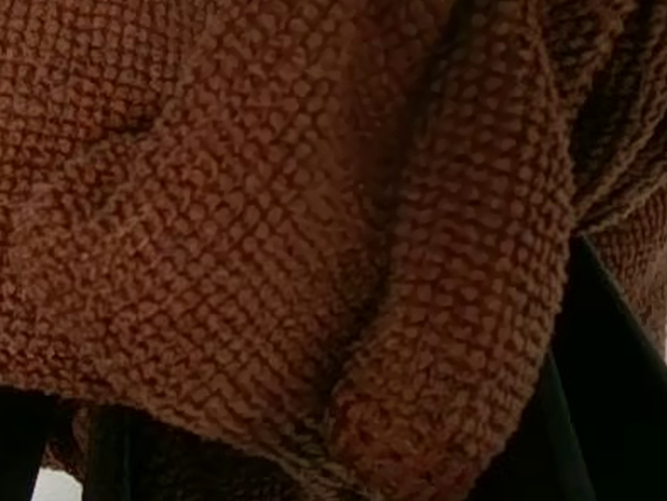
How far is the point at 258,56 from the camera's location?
0.09 meters

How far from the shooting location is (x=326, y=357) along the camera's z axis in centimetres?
9.1

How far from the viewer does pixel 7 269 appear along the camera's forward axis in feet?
0.29

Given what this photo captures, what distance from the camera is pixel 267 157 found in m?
0.09

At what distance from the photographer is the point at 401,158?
9.3 cm

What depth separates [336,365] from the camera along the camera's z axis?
91 mm
